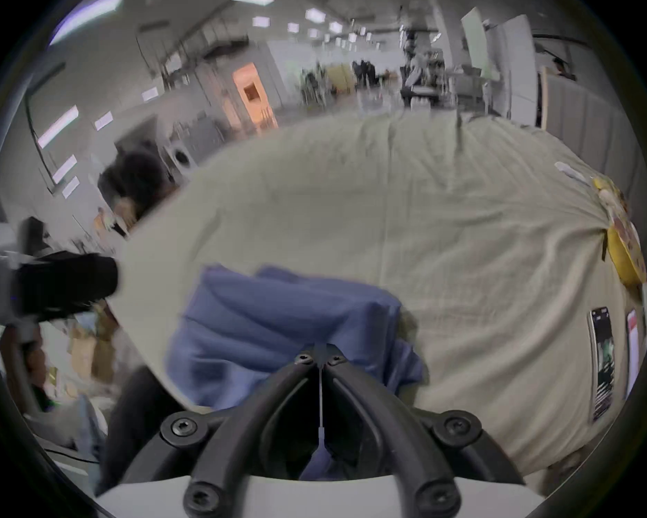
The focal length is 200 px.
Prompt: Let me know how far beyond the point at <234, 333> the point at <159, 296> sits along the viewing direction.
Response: 12cm

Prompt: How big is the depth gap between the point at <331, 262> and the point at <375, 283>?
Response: 3cm

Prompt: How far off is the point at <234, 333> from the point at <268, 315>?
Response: 4cm

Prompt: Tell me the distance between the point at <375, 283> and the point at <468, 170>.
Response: 31cm

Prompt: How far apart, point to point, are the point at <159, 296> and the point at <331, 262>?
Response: 32cm

